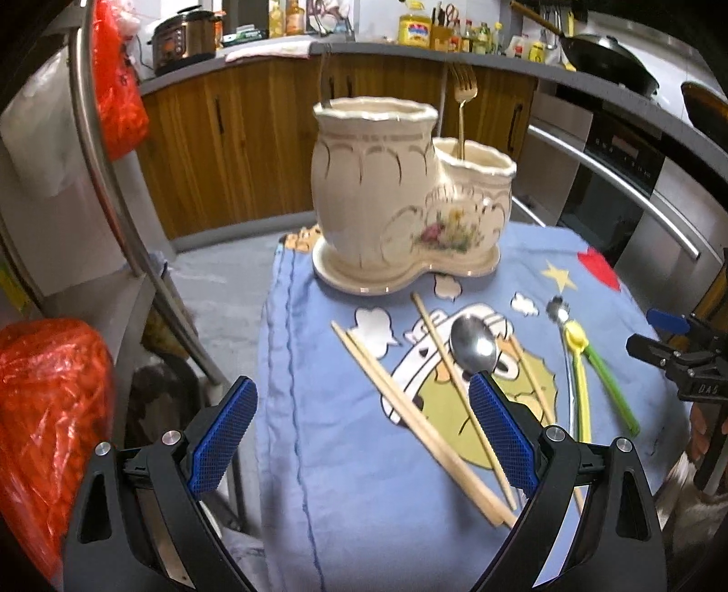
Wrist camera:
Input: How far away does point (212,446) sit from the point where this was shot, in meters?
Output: 0.068 m
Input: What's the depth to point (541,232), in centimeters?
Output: 33.4 cm
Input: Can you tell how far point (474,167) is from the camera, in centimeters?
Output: 17.6 cm
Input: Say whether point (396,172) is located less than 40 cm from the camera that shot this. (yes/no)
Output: yes
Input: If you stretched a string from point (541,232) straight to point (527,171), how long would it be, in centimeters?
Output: 41.1 cm
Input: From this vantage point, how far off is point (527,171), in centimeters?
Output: 60.3 cm
